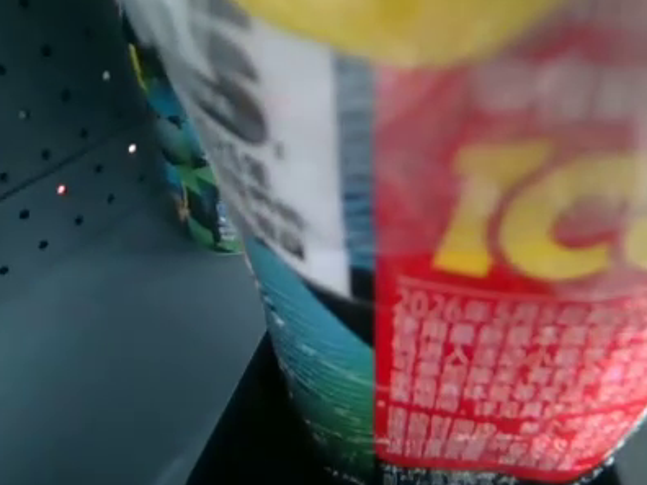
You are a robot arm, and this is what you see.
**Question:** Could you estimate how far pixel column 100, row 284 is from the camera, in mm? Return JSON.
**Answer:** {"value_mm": 345}

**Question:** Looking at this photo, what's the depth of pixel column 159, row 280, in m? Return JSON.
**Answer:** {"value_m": 0.348}

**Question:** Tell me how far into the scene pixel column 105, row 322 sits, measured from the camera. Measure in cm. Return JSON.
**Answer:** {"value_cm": 32.3}

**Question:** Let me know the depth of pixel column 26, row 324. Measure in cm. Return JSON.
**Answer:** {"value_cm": 32.3}

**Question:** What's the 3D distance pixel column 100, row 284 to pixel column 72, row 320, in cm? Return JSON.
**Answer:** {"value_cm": 2.9}

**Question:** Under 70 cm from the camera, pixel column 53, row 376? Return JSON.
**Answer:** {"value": true}

